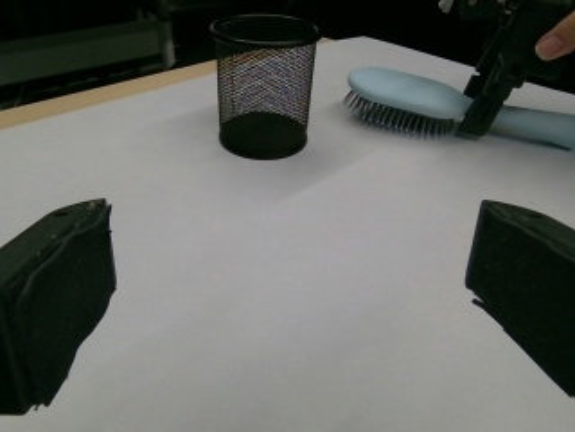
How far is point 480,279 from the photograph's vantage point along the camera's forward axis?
0.314ft

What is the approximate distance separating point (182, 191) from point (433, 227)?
0.189 metres

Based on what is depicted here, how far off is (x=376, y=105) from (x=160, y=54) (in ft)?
5.242

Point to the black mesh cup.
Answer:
(263, 83)

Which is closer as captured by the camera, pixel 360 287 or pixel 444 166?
pixel 360 287

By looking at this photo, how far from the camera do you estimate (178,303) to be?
21.9 cm

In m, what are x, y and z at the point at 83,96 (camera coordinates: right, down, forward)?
(-0.257, -0.151, 0.476)

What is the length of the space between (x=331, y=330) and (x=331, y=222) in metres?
0.091

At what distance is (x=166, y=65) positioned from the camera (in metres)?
1.738

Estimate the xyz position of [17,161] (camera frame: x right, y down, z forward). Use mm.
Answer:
(-230, -47, 318)

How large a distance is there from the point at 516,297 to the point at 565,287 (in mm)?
12

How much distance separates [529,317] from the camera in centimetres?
8.3

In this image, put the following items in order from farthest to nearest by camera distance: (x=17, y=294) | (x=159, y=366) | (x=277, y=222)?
(x=277, y=222), (x=159, y=366), (x=17, y=294)

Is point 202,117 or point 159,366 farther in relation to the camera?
point 202,117

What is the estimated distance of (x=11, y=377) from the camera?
59 mm

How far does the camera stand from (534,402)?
190 mm

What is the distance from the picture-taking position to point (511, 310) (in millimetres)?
87

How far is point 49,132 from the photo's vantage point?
1.176ft
